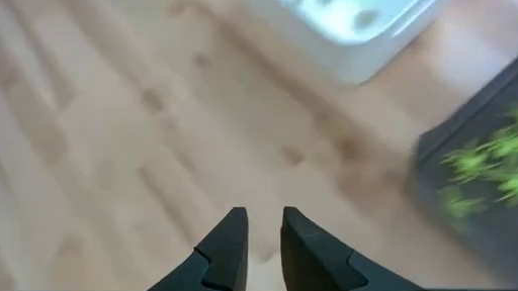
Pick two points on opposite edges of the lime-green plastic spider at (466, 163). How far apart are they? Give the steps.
True size ≈ 2.7 cm
Opposite edges: (454, 170), (487, 152)
Apparent size = √((487 - 454)² + (170 - 152)²) = 38 px
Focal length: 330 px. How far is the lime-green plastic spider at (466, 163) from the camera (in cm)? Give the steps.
Distance = focal length · true size / apparent size = 330 · 2.7 / 38 = 23.4 cm
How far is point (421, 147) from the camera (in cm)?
26.7
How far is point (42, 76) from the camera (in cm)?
40.6
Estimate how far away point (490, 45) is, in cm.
27.0
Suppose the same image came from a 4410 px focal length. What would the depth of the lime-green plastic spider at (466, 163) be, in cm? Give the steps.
Distance = focal length · true size / apparent size = 4410 · 2.7 / 38 = 313.3 cm
